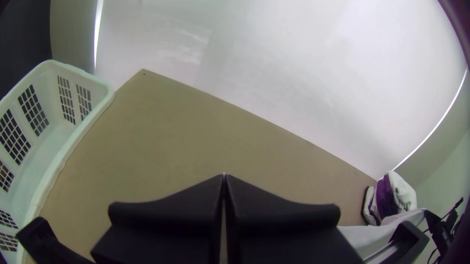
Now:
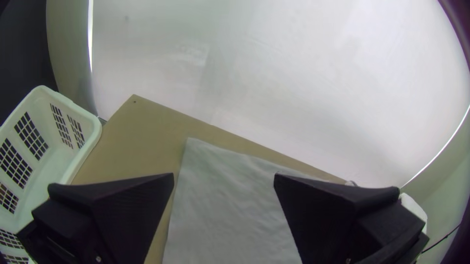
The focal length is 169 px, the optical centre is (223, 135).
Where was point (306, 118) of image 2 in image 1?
[296, 96]
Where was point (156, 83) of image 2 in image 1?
[162, 63]
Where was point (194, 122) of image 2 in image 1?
[199, 93]
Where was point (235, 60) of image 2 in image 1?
[236, 43]
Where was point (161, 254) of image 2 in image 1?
hidden
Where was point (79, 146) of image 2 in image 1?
[83, 118]
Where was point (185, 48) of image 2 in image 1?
[192, 31]
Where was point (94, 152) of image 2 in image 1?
[107, 112]
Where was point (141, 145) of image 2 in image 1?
[153, 107]
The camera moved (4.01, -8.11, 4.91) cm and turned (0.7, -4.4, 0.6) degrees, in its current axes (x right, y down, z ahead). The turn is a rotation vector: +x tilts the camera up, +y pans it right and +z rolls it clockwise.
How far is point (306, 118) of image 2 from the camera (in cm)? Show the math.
In image 1: (296, 96)
Lens distortion: too large to triangulate
Estimated depth ≈ 47.6 cm
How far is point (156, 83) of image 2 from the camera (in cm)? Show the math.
In image 1: (162, 63)
Lens distortion: too large to triangulate
Estimated depth ≈ 52.1 cm
